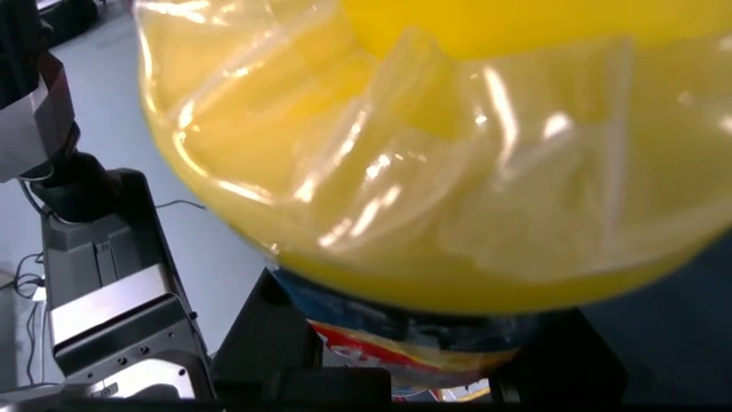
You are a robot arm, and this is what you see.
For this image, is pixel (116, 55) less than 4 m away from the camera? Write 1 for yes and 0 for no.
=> 1
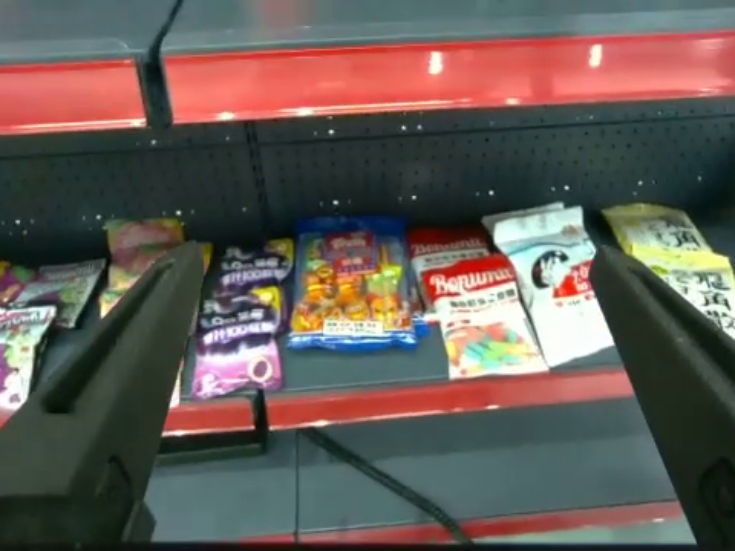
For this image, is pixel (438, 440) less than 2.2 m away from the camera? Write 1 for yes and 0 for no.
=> 1
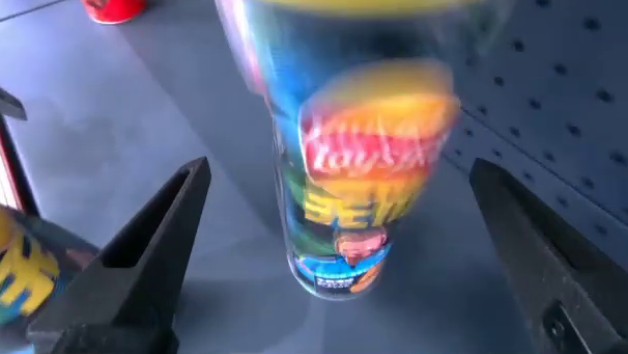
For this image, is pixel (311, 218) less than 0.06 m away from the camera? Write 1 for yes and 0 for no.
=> 0
